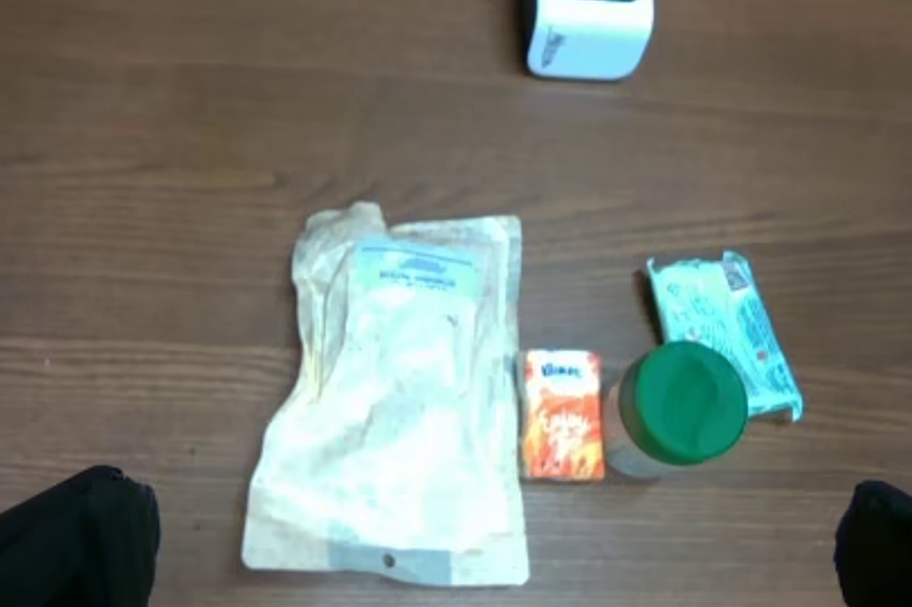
Prompt: Find: distance between gripper tips and the pale pouch at (385, 495). I need it in cm.
Response: Approx. 32.9 centimeters.

Prompt: 40 centimeters forward along the gripper axis — would that still leave it short of the packet at (560, 372)?
Response: No.

Prompt: lateral delta fingertips to the packet at (560, 372)
I need it in cm.
Response: Right 4.2 centimeters.

